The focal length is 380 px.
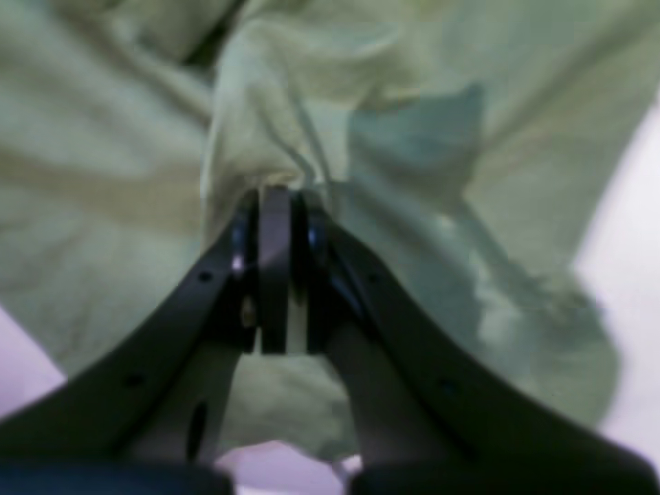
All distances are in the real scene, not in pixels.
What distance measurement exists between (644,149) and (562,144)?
0.107 feet

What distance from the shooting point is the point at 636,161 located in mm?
144

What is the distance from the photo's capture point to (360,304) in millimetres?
76

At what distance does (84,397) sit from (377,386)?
0.048 m

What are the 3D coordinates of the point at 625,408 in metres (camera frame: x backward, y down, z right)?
(-0.185, 0.073, 0.133)

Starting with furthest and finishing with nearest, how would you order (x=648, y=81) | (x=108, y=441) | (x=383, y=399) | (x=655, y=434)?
(x=655, y=434)
(x=648, y=81)
(x=383, y=399)
(x=108, y=441)

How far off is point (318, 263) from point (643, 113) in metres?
0.129

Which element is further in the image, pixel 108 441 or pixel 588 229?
pixel 588 229

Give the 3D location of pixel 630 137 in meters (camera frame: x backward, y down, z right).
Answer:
(-0.140, -0.038, 0.102)

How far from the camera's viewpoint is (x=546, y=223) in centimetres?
14.4

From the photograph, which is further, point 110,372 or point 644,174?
point 644,174

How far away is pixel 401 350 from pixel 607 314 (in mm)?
139

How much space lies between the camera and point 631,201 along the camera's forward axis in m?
0.150

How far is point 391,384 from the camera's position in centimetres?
6.5

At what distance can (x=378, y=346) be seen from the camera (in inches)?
2.69

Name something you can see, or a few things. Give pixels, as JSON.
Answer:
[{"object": "t-shirt", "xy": [54, 172]}]

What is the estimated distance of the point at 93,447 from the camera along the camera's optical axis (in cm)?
4.3

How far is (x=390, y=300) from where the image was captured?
0.077 m
